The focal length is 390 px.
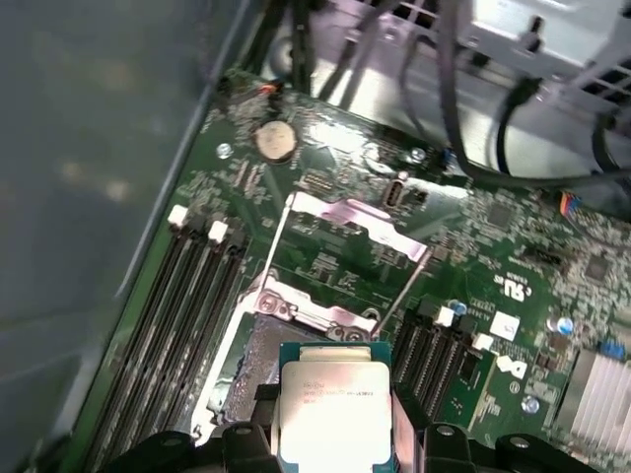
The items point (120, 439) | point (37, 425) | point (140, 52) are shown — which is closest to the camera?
point (140, 52)

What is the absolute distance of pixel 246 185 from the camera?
8.00 inches

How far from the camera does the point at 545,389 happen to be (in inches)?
7.85

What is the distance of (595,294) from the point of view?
20.3 cm

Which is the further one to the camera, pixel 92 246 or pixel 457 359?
pixel 457 359

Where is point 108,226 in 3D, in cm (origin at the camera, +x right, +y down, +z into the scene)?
(-8.4, -0.6, 16.0)

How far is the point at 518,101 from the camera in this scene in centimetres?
21.8

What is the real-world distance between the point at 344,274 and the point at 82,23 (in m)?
0.146

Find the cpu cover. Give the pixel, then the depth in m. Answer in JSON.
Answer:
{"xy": [381, 230], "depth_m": 0.203}

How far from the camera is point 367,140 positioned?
0.206 meters

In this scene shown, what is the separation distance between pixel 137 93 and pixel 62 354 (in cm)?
11.2

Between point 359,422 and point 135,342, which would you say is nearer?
point 359,422

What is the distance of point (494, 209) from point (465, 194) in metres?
0.017

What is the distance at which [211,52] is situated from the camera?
18.8cm

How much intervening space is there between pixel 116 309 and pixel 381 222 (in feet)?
0.461

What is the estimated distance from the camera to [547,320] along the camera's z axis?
0.201m

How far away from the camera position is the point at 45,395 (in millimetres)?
165

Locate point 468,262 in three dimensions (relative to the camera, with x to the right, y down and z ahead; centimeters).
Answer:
(8.1, 1.1, 20.3)
